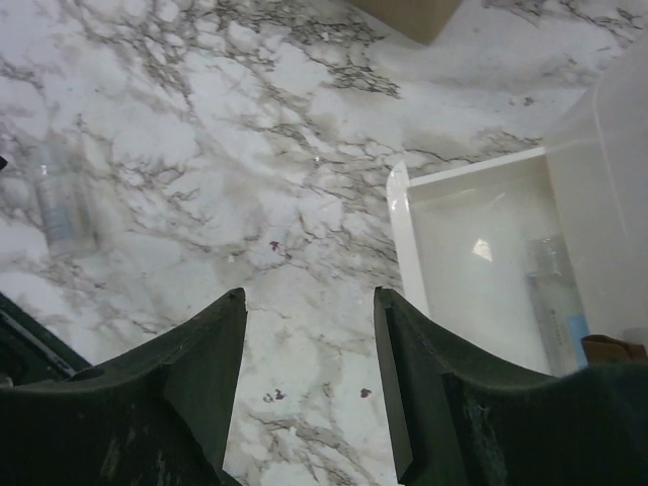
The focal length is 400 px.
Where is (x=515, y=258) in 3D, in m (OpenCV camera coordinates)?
(0.148, 0.010, 0.309)

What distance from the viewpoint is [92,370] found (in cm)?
7.9

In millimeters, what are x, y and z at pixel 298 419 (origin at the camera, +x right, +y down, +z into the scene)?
(-26, 157, 356)

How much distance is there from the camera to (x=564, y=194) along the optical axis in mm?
224

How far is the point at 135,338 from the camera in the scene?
1.312 feet

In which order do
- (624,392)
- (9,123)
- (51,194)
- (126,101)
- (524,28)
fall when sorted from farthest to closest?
(9,123) → (126,101) → (51,194) → (524,28) → (624,392)

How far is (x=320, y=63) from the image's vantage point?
361 millimetres

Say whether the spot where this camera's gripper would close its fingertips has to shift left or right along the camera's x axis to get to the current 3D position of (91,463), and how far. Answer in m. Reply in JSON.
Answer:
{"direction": "left", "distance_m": 0.028}

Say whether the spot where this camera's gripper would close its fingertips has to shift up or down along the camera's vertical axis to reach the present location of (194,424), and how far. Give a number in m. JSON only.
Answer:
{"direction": "down", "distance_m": 0.022}

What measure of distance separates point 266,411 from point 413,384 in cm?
31.3

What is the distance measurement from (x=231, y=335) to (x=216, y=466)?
36 mm

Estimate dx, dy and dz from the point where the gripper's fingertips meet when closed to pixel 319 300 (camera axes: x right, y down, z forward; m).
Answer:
(-0.001, 0.029, 0.205)

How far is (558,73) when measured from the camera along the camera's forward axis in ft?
1.03

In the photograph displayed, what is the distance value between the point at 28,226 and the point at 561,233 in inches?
20.87

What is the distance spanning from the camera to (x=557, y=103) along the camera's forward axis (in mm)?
312

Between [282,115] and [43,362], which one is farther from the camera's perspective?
[43,362]

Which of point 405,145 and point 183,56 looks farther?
point 183,56

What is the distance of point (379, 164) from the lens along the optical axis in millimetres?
345

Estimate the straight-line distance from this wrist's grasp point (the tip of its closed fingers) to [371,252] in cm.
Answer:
20.1

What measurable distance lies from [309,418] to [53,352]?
0.29m

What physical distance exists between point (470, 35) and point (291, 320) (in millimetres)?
289

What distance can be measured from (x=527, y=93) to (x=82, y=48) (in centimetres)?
45.2

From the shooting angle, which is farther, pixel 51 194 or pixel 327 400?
pixel 51 194

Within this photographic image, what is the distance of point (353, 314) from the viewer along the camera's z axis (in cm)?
34.7

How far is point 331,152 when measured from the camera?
356mm

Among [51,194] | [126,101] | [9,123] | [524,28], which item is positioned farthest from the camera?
[9,123]

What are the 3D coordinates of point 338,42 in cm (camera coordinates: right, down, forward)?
(1.0, -18.5, 35.7)
